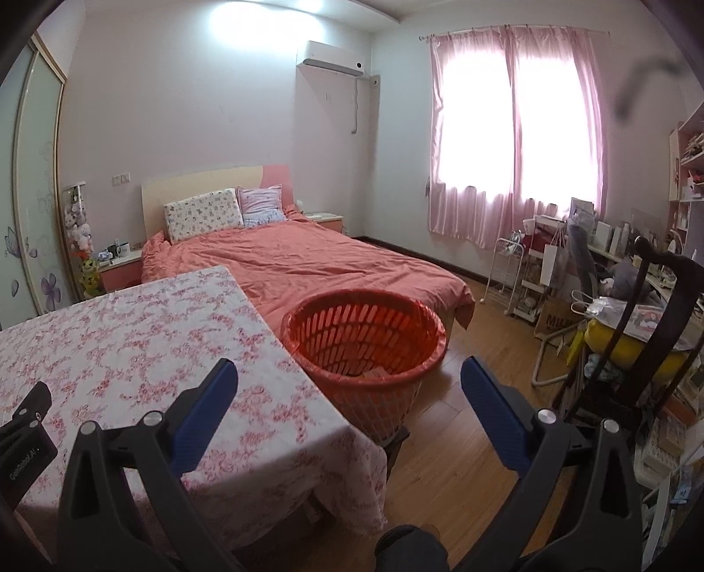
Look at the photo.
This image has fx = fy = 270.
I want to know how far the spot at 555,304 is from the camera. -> It's about 57.7 in away.
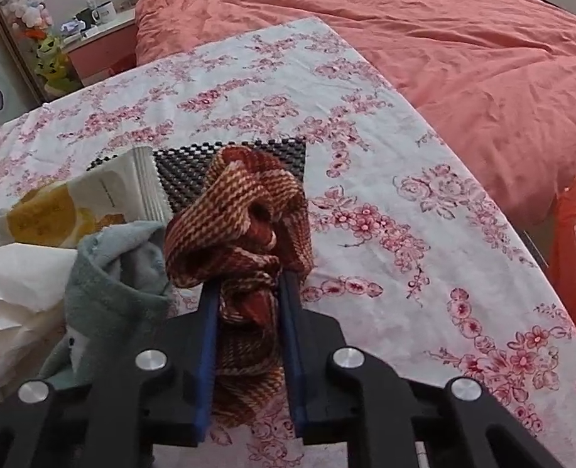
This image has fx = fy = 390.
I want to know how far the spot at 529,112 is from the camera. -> It's about 22.8 in away.
